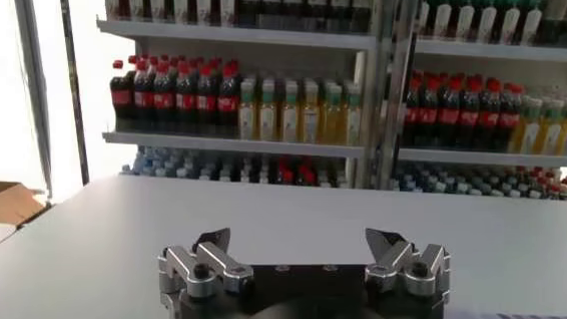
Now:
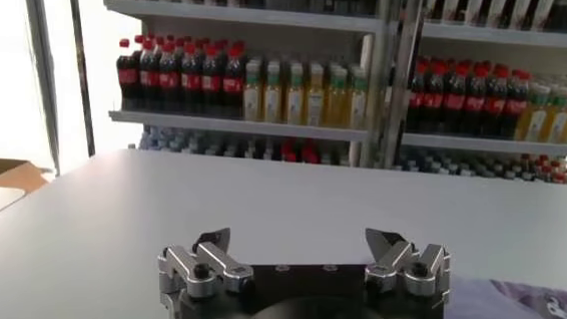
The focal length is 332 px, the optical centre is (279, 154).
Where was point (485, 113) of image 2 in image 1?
[479, 127]
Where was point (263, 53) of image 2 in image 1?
[258, 72]
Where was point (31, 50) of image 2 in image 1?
[23, 71]
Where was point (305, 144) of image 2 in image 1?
[301, 162]
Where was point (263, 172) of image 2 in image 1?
[262, 197]
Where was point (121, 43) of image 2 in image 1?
[115, 64]
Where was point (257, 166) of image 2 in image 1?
[256, 190]
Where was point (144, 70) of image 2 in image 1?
[138, 91]
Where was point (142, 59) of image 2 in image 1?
[136, 80]
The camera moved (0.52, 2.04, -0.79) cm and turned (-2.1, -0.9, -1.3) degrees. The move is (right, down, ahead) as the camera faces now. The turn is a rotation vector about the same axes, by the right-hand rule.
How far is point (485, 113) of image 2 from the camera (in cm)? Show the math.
In image 1: (479, 127)
Lens distortion: small
Corrected for the turn = (479, 127) rotated by (2.1, 0.9, 1.3) degrees = (488, 119)
Shift in y = 119 - 113 = 6 px, too small to triangulate
Depth ≈ 112.7 cm
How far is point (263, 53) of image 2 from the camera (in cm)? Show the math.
In image 1: (258, 72)
Lens distortion: small
Corrected for the turn = (258, 72) rotated by (2.1, 0.9, 1.3) degrees = (265, 59)
Shift in y = 59 - 53 = 6 px, too small to triangulate
Depth ≈ 132.5 cm
